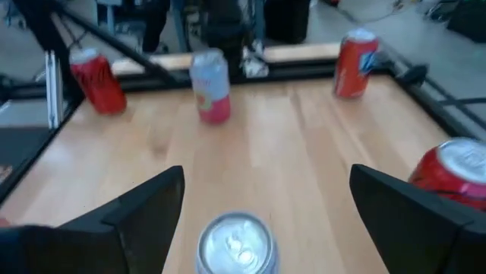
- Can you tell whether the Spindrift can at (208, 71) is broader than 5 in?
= Nope.
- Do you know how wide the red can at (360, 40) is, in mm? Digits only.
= 61
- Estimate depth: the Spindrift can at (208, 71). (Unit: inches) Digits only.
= 15.6
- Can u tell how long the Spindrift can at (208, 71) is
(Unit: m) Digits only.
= 0.129
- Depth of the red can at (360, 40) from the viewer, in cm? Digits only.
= 42.3
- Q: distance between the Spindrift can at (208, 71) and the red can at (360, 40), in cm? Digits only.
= 26.9
